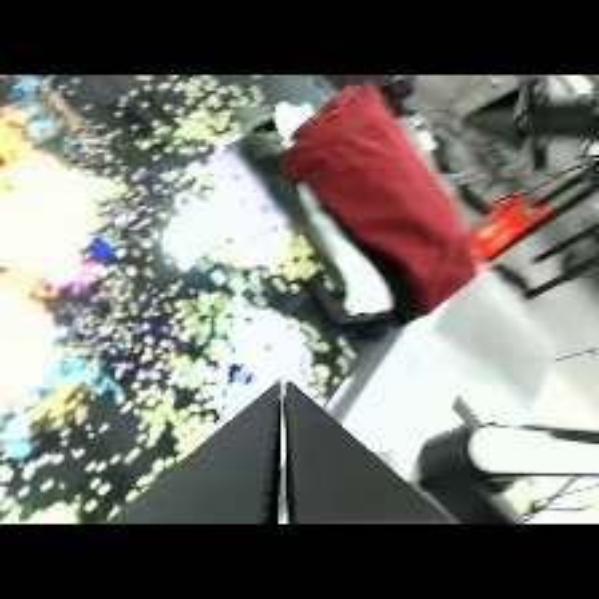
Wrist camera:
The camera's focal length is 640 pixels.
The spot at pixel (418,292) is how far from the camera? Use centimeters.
The spot at pixel (418,292) has a depth from the camera of 95.2 centimeters.
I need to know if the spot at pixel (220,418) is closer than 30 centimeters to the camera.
No
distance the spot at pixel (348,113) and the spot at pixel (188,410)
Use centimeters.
Measured point to point, the spot at pixel (348,113) and the spot at pixel (188,410) are 49.8 centimeters apart.
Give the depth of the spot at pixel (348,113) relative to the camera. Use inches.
The depth of the spot at pixel (348,113) is 36.6 inches.
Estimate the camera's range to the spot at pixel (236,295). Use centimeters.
The range from the camera to the spot at pixel (236,295) is 82.4 centimeters.
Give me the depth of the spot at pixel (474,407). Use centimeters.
In this image, the depth of the spot at pixel (474,407) is roughly 98.3 centimeters.
